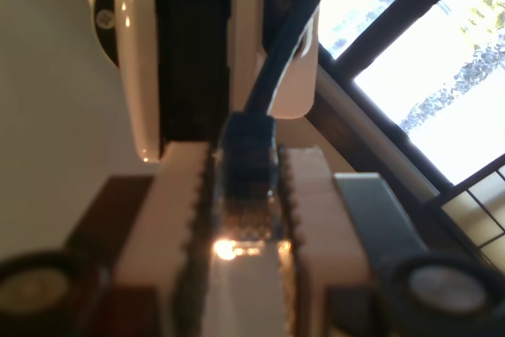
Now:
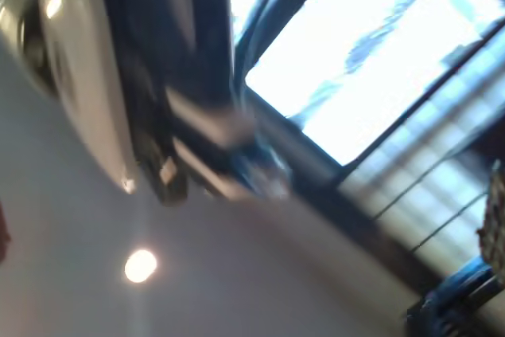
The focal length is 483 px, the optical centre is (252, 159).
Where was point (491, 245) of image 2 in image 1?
on the gripper
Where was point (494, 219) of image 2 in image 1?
on the gripper
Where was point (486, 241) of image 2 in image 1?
on the gripper
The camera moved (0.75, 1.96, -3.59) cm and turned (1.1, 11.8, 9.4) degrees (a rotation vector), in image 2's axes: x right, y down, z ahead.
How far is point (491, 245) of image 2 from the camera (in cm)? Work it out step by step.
Match in image 1: it moves with the camera, so can't triangulate
Depth: about 13.2 cm
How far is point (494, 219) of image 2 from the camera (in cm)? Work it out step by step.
Match in image 1: it moves with the camera, so can't triangulate
Depth: about 12.8 cm
